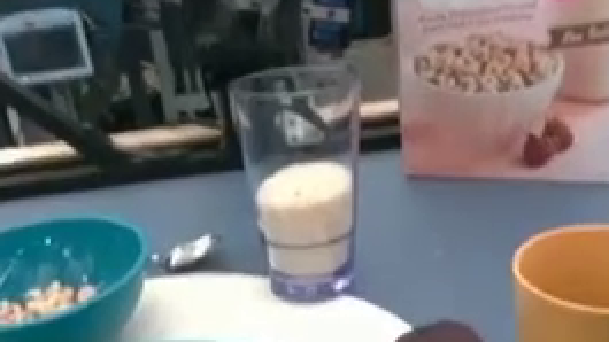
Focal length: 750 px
Robot gripper fingers open to 30 millimetres: is the cup at pixel (295,102) narrow enough to fit between them?

No

Which is it in the photo: is the cup at pixel (295,102) to the left or to the right of the spoon at pixel (194,251)?

Right

In the displayed image, does the spoon at pixel (194,251) lie down or up relative to the cup at pixel (295,102)?

Down

